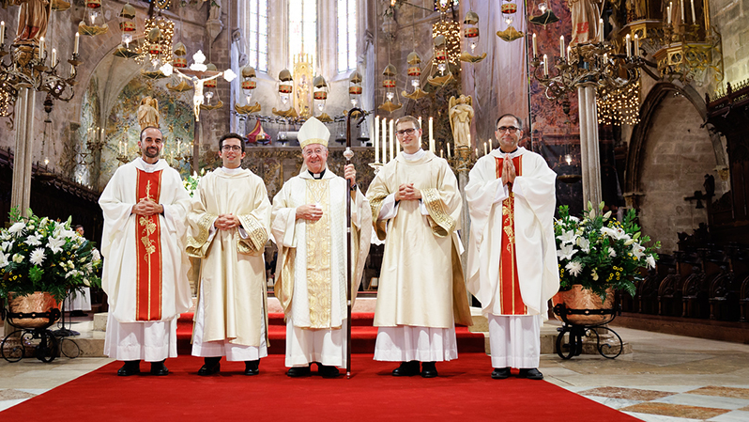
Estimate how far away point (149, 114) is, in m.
9.109
